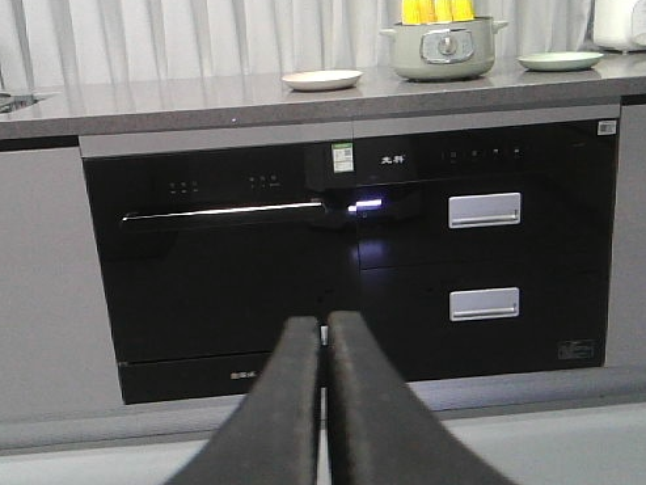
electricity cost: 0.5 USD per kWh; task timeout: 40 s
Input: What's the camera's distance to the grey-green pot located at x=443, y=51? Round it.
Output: It's roughly 1.4 m from the lens.
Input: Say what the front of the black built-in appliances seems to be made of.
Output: It seems to be made of glossy black glass.
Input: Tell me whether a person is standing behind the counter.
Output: No, nobody is there.
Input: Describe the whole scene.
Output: A kitchen counter with a dark top holds a pot with yellow items in it, along with a couple of shallow plates. Below it, glossy black appliances with metallic handles are built into grey cabinetry, and pale curtains hang behind. Dark gripper fingers reach in from the bottom of the view.
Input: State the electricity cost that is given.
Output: 0.5 USD per kWh
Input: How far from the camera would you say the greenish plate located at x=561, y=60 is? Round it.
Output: Estimated at 1.5 m.
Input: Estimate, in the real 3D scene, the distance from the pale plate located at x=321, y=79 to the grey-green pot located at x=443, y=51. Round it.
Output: ~0.3 m
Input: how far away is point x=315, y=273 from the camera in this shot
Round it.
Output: Close to 1.5 m.
